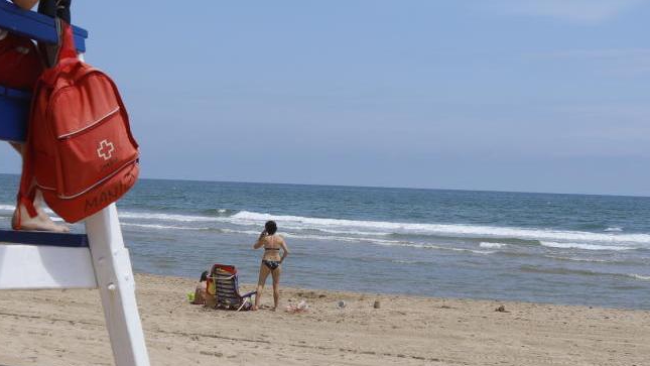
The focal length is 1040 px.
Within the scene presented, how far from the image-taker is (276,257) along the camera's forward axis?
45.5 feet

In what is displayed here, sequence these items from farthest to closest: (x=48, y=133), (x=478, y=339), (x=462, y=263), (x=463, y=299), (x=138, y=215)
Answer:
(x=138, y=215) > (x=462, y=263) > (x=463, y=299) > (x=478, y=339) > (x=48, y=133)

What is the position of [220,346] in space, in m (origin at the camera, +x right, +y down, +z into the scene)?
(-0.89, 1.39, 8.87)

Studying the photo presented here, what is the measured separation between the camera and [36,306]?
1118 cm

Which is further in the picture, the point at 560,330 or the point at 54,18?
the point at 560,330

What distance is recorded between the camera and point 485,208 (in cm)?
7038

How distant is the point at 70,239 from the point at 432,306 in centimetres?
1284

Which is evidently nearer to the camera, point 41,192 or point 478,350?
point 41,192

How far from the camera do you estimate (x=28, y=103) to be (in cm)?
218

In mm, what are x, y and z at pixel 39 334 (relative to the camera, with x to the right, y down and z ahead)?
(-2393, 1269, 8648)

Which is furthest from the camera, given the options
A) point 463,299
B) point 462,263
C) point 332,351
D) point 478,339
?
point 462,263

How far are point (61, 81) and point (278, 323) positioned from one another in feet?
32.9

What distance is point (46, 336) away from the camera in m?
8.58

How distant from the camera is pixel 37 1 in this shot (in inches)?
83.4

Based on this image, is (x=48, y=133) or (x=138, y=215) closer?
(x=48, y=133)

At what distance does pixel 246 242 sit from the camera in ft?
95.1

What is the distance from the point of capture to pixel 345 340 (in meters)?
10.2

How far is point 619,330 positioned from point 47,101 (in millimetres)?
11649

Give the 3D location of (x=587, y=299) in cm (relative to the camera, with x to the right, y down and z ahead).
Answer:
(434, 195, 1759)

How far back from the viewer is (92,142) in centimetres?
204

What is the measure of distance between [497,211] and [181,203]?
19724 mm

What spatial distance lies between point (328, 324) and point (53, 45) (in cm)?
1011

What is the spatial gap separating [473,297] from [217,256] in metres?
8.29
